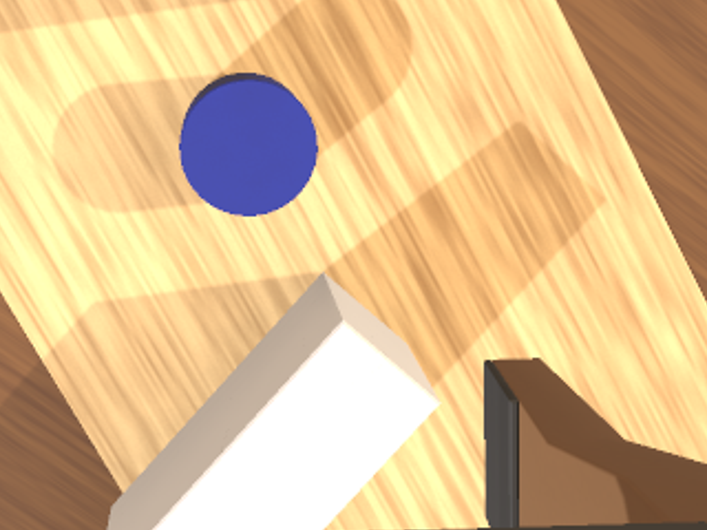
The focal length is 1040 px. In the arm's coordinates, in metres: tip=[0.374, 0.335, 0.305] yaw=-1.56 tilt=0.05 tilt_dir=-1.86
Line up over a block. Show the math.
Block: pixel (286, 429)
Going straight down, the gripper lands at: (203, 175)
Offset right in the picture ~ 0.022 m
Offset up in the picture ~ -0.076 m
Picture right, in the arm's axes = (cos(yaw), sin(yaw)) = (cos(-1.56), sin(-1.56)) = (0.011, -1.000)
Picture up, in the arm's axes = (-sin(yaw), cos(yaw)) = (1.000, 0.011)
Move = offset right * picture right + offset up * picture up = 0.022 * (0.011, -1.000) + (-0.076) * (1.000, 0.011) = (-0.076, -0.023) m
New position = tip + move = (0.374, 0.335) + (-0.076, -0.023) = (0.298, 0.312) m
Length of the move = sqrt((-0.076)**2 + (-0.023)**2) = 0.079 m
Lined up to begin with (within 0.02 m)? 0.079 >= 0.02, so no
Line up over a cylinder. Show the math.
Cylinder: pixel (248, 144)
Going straight down, the gripper lands at: (203, 175)
Offset right in the picture ~ 0.015 m
Offset up in the picture ~ 0.010 m
Picture right, in the arm's axes = (cos(yaw), sin(yaw)) = (cos(-1.56), sin(-1.56)) = (0.011, -1.000)
Picture up, in the arm's axes = (-sin(yaw), cos(yaw)) = (1.000, 0.011)
Move = offset right * picture right + offset up * picture up = 0.015 * (0.011, -1.000) + 0.010 * (1.000, 0.011) = (0.010, -0.015) m
New position = tip + move = (0.374, 0.335) + (0.010, -0.015) = (0.384, 0.320) m
Length of the move = sqrt(0.010**2 + (-0.015)**2) = 0.018 m
Lined up to begin with (within 0.02 m)? 0.018 < 0.02, so yes
